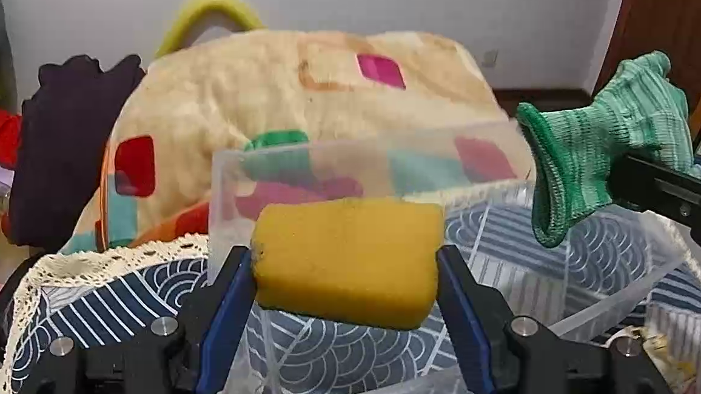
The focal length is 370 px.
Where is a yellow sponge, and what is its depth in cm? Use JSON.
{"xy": [352, 259], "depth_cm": 10.9}
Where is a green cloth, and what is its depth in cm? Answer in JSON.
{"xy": [638, 114], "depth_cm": 11.9}
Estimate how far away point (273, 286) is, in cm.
10.6
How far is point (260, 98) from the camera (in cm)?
55.1
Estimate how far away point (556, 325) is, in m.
0.124
